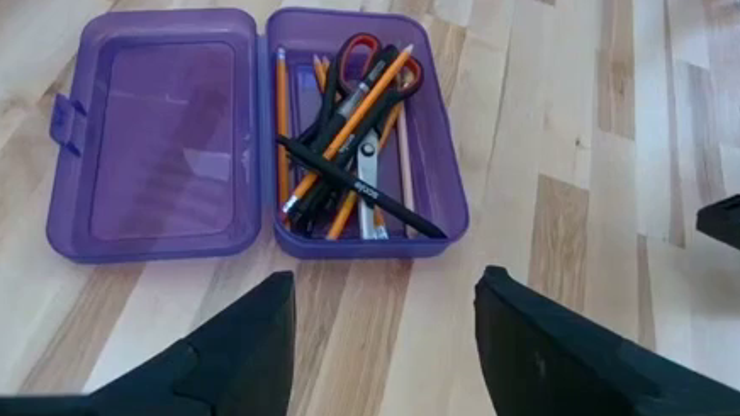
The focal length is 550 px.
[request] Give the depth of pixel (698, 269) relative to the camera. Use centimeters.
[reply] 46.7 cm
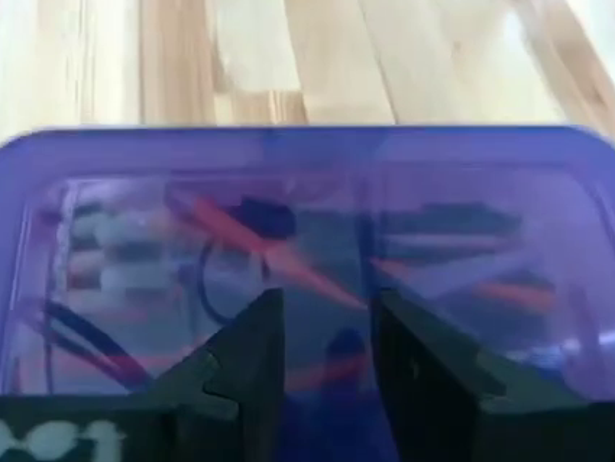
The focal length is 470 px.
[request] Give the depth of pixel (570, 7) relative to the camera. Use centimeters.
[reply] 29.2 cm
